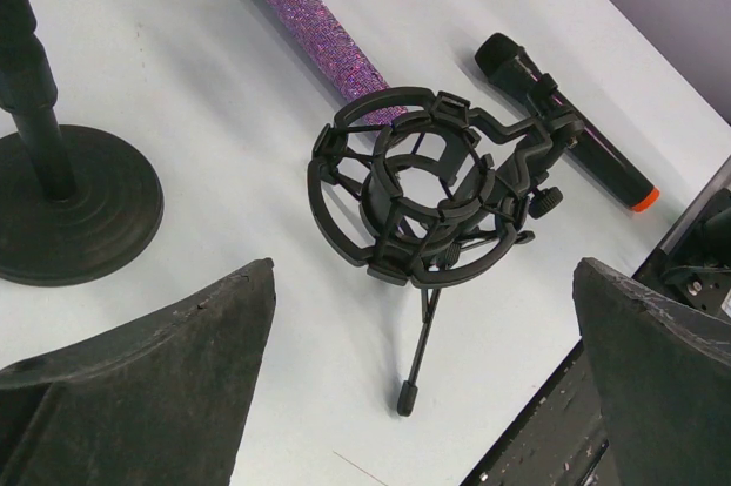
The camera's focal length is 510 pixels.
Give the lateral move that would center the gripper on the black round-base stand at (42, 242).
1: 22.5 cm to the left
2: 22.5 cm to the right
1: 22.5 cm to the left
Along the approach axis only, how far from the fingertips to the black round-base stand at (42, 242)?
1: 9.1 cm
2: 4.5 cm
1: 9.1 cm
